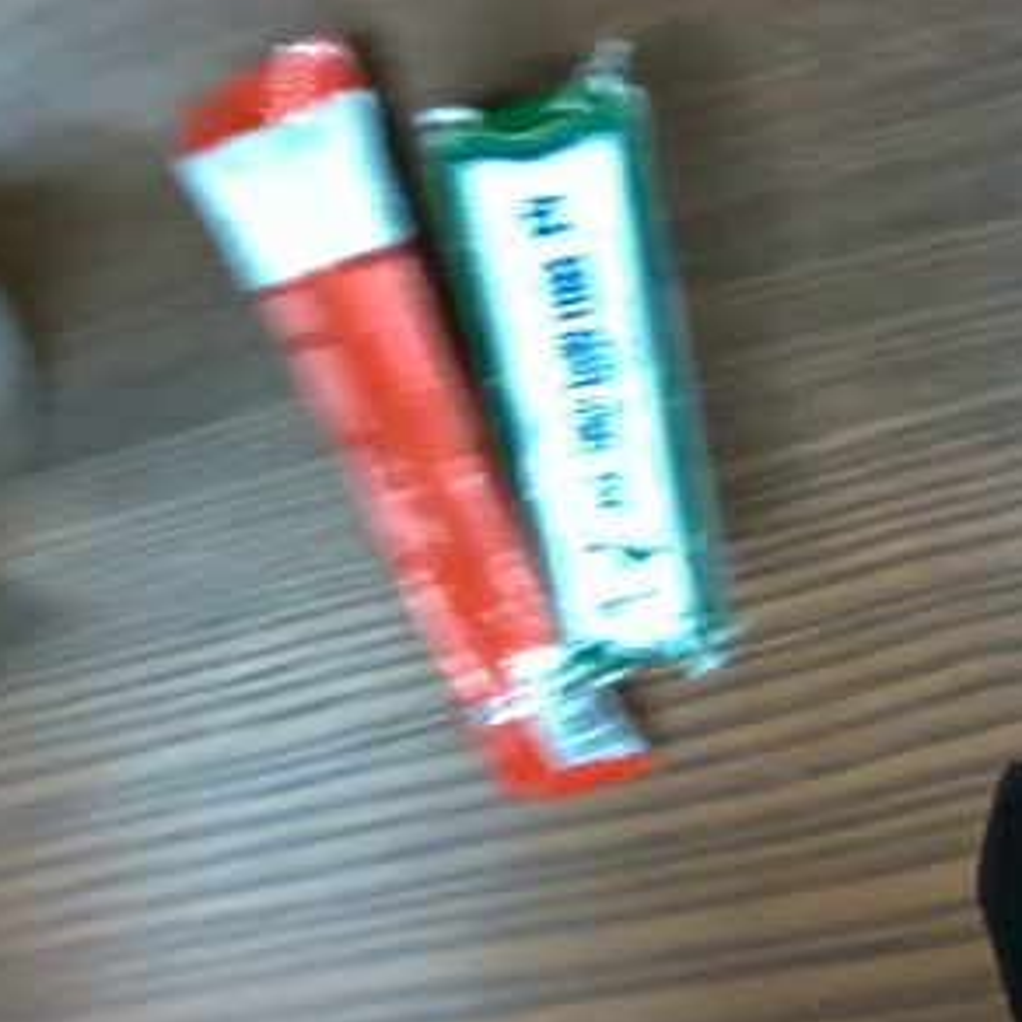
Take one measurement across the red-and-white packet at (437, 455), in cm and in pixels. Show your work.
True size ~ 15.0 cm
Endpoints: (246, 72), (601, 783)
Size in the image = sqrt((601 - 246)**2 + (783 - 72)**2) = 795 px
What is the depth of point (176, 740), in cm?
24.9
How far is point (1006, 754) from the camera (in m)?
0.228
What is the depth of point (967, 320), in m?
0.195
